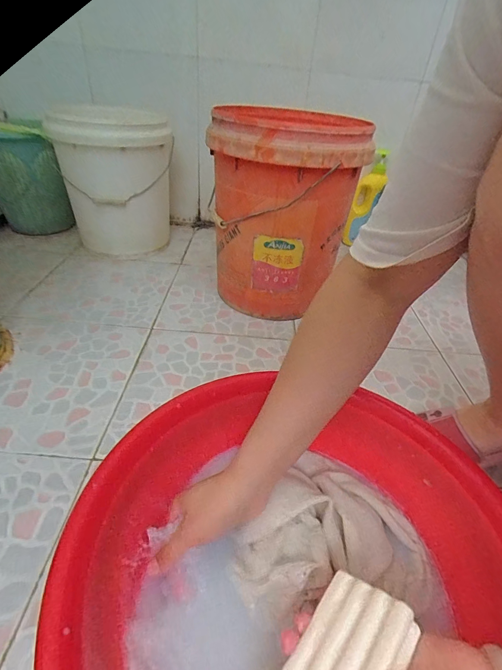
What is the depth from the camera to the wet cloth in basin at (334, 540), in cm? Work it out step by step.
Edge pixels: (237, 562), (431, 562)
Physical size parallel to the image plane ≈ 20.4 cm
Size in pixels = 431 - 237 = 194 px
Focal length ≈ 340 px
Distance = focal length * physical size / size in pixels = 340 * 20.4 / 194 = 35.8 cm
